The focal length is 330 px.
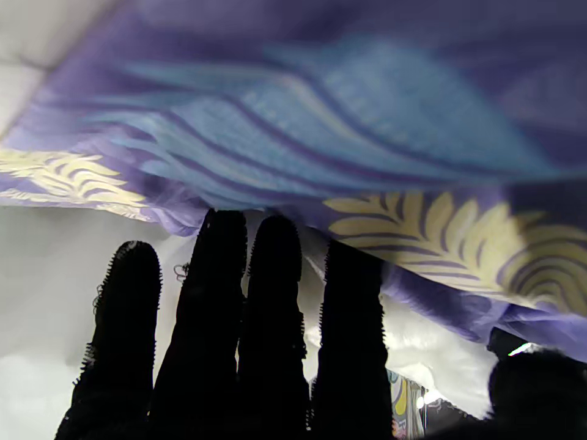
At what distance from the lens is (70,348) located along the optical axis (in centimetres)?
54.3

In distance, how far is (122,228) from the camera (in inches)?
25.33

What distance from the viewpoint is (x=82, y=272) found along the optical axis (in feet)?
1.87

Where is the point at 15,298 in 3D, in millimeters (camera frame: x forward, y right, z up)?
(478, -440, -125)

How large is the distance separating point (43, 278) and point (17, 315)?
65 mm

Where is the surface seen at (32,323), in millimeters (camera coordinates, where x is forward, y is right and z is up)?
(493, -425, -169)

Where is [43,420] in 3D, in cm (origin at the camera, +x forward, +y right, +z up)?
(52.0, -42.9, -34.5)

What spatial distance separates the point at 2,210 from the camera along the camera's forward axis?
1.554 ft

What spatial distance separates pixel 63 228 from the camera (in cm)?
54.4

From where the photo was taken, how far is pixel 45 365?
50.7 centimetres

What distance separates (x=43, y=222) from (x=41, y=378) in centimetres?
26.1

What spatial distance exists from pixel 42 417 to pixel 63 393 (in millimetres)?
45

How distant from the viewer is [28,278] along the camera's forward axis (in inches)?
19.49

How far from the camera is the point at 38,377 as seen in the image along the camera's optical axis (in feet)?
1.64

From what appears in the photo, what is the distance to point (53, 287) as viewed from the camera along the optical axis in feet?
1.72
